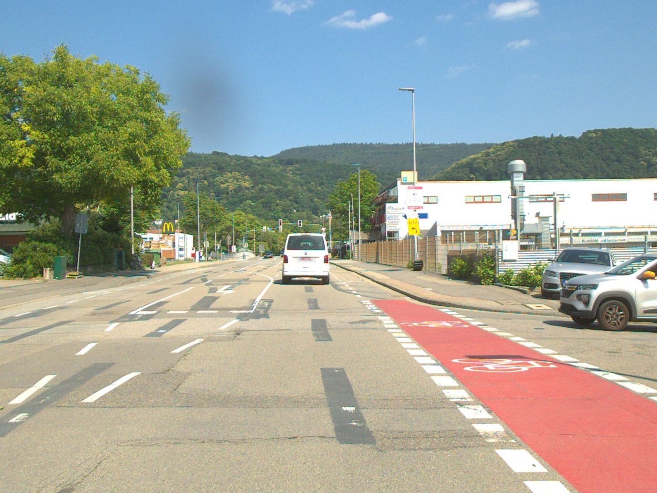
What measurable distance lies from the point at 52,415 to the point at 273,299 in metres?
13.4

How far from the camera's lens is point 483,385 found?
7.57m

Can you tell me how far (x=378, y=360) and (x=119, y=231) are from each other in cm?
4639

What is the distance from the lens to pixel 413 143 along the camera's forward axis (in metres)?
37.0

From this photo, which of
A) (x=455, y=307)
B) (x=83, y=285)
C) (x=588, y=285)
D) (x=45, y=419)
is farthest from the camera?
(x=83, y=285)

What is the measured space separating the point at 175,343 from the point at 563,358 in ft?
19.1

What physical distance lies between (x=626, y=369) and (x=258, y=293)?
1487 cm

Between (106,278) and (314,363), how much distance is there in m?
29.2

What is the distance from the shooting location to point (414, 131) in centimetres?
3702

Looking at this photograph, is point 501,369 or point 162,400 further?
point 501,369

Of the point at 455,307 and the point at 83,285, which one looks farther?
the point at 83,285

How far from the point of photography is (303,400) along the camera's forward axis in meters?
6.92

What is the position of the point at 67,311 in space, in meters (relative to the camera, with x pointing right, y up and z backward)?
(-6.73, -1.60, -18.05)

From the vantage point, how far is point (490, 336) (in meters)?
11.7

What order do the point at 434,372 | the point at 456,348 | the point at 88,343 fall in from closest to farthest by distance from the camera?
the point at 434,372, the point at 456,348, the point at 88,343

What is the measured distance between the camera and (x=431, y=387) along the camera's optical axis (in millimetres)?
7459

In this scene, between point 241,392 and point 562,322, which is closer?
point 241,392

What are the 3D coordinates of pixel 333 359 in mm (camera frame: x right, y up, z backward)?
(67, -1427, -9231)

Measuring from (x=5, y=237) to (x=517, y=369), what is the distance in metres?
63.5

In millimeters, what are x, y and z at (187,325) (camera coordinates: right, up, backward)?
(-2777, -1490, -13805)

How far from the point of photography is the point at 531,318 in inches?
598

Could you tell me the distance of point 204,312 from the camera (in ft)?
54.6

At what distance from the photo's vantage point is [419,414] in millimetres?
6244
